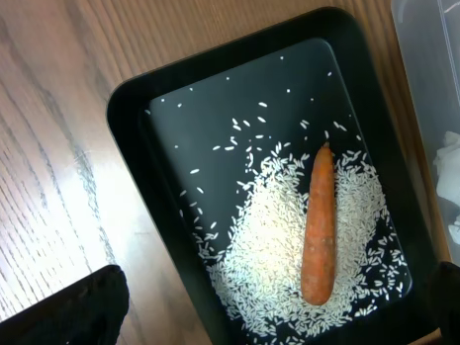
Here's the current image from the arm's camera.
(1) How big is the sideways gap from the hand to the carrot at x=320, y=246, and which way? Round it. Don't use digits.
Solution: four centimetres right
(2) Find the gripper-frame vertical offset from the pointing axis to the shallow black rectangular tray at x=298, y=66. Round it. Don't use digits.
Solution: three centimetres up
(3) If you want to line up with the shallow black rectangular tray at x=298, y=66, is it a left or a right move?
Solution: right
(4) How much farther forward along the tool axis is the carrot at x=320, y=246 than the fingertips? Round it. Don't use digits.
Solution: thirteen centimetres
